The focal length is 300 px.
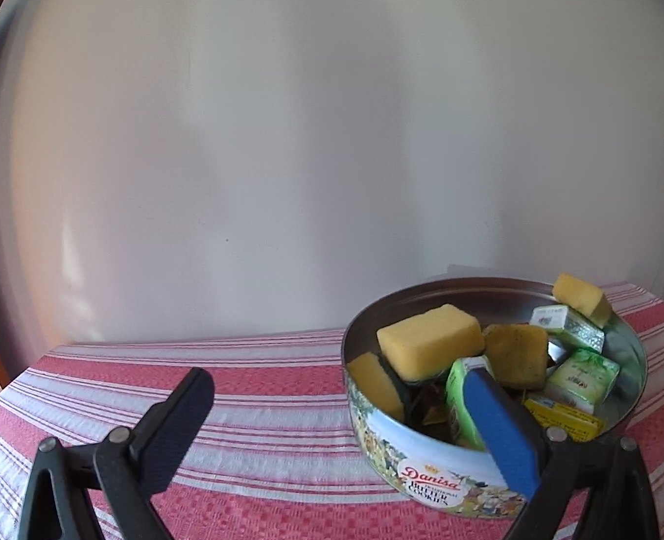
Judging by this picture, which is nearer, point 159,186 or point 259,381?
point 259,381

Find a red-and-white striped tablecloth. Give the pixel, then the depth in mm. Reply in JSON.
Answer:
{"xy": [268, 391], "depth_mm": 340}

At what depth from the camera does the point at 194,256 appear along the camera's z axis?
0.497 m

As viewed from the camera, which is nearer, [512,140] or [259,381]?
[259,381]

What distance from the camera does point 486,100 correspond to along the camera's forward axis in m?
0.415

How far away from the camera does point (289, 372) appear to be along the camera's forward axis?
1.243 ft

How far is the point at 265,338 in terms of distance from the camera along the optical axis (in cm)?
48.2

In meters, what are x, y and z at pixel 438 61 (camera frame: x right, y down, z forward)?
(0.177, -0.357, 0.397)

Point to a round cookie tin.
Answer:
(425, 470)

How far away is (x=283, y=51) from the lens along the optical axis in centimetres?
39.6

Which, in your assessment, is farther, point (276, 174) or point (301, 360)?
point (276, 174)

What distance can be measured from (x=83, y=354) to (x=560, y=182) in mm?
1041

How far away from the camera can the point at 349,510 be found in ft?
0.575

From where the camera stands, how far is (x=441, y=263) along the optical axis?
0.497 metres

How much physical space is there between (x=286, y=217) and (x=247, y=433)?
330mm

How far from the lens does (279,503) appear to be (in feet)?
0.609

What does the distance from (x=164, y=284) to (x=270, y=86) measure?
15.83 inches

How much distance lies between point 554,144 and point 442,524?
0.627 meters

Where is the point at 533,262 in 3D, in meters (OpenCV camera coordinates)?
(0.395, -0.019, 0.497)
